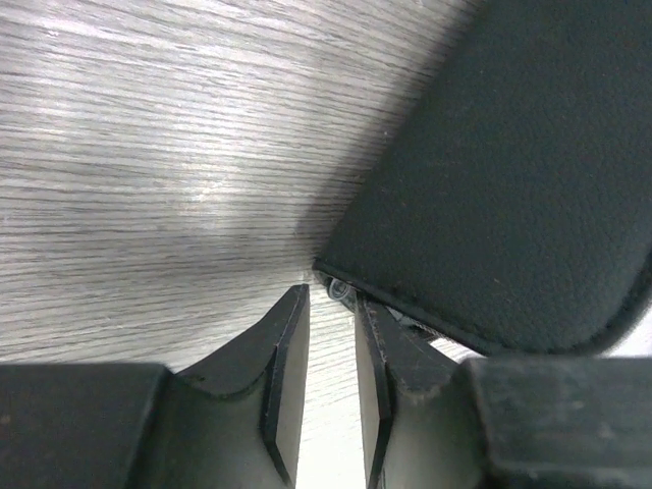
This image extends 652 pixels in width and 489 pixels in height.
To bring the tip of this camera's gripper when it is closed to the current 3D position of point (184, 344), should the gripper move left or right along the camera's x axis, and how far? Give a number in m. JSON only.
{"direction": "left", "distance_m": 0.046}

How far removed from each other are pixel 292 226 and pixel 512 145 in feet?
0.270

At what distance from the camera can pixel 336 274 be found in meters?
0.154

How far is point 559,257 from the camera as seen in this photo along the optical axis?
12.9cm

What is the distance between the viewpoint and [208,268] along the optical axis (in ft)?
0.458

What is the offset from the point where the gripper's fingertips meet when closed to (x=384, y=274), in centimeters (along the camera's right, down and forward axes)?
(1.9, -0.9, -0.3)

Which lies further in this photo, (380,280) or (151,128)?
(380,280)

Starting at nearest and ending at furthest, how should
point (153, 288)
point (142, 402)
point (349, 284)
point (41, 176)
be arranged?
point (142, 402) → point (41, 176) → point (153, 288) → point (349, 284)

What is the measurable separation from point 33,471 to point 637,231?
0.479 feet

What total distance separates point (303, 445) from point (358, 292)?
8.4 centimetres

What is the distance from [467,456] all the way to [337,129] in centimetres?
13.6

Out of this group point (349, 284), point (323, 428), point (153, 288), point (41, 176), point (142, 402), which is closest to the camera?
point (142, 402)

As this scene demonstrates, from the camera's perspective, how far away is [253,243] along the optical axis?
14.8 cm

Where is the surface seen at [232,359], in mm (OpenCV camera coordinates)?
(-18, 22, 87)

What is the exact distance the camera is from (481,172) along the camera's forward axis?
151mm

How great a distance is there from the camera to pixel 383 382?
7.2cm

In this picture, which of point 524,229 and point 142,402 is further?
point 524,229

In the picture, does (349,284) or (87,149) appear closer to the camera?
(87,149)

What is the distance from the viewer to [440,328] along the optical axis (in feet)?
0.433

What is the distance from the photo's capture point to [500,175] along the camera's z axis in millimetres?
148

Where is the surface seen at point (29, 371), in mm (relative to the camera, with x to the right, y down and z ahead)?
(-24, 10, 35)

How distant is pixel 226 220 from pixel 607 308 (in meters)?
0.113

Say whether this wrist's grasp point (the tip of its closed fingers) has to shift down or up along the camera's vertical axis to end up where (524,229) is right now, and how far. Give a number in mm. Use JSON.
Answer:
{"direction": "up", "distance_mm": 23}

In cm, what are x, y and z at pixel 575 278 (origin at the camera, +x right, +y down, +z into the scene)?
(7.2, 1.0, 12.4)

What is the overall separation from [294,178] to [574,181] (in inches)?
3.59

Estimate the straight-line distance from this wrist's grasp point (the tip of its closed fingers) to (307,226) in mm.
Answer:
29

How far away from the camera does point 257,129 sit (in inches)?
5.46
